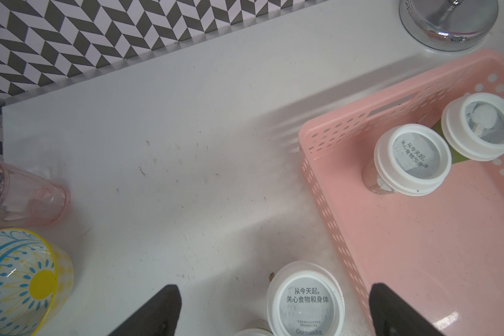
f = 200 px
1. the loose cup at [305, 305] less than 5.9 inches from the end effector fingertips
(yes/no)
yes
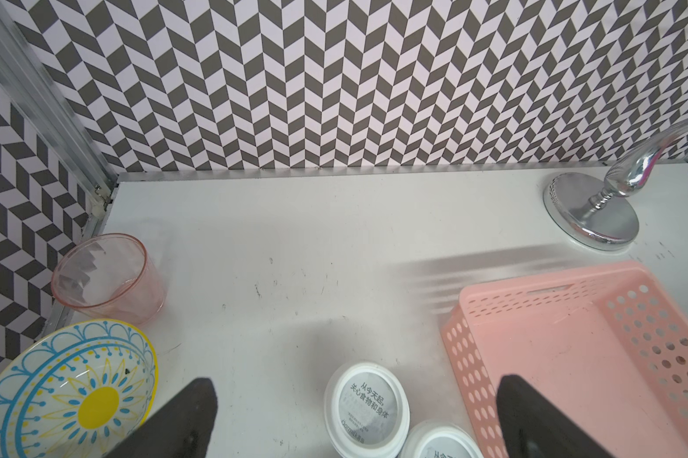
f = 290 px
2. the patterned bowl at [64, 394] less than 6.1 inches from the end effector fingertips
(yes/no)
no
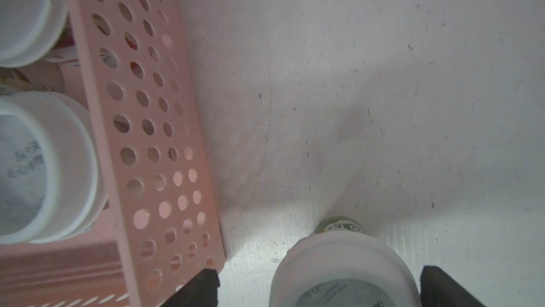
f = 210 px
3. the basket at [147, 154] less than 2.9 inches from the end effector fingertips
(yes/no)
no
